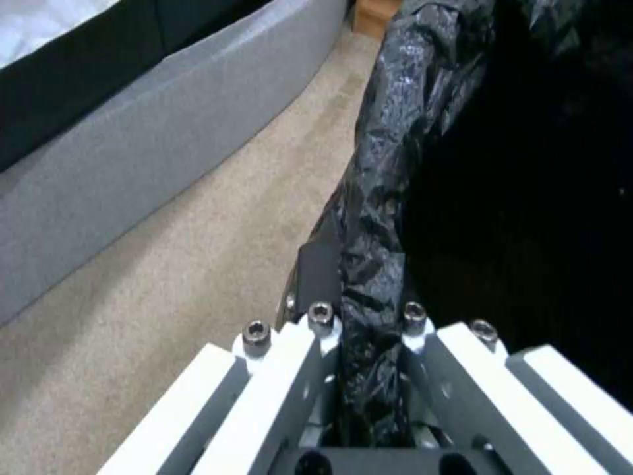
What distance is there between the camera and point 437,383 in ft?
0.272

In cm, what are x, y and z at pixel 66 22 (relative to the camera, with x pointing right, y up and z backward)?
(-26.4, 17.0, -33.8)

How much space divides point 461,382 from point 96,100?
1.725ft

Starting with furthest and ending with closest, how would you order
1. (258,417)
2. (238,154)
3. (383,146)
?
(238,154), (383,146), (258,417)

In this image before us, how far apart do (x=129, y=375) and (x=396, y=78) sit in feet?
1.586

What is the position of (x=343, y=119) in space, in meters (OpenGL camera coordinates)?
(0.067, 0.219, -0.795)

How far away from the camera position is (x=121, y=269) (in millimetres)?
536

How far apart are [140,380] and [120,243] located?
204 mm

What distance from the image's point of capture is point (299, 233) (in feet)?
1.985

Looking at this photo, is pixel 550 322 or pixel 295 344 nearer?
pixel 295 344

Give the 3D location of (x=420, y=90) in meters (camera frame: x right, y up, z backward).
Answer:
(0.039, 0.041, -0.120)

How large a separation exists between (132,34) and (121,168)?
0.499 ft

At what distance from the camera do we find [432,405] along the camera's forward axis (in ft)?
0.283

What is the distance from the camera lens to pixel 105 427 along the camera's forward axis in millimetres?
416

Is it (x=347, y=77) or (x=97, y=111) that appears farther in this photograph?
(x=347, y=77)

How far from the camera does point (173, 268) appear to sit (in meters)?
0.547

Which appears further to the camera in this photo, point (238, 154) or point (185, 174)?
point (238, 154)

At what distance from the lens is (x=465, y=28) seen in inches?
5.33

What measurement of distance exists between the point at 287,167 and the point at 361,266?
61.3 centimetres

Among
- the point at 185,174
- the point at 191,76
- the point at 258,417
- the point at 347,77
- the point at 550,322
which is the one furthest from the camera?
the point at 347,77

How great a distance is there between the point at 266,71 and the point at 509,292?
59.1 centimetres

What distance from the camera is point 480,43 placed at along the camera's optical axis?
5.62 inches

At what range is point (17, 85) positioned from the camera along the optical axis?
344mm
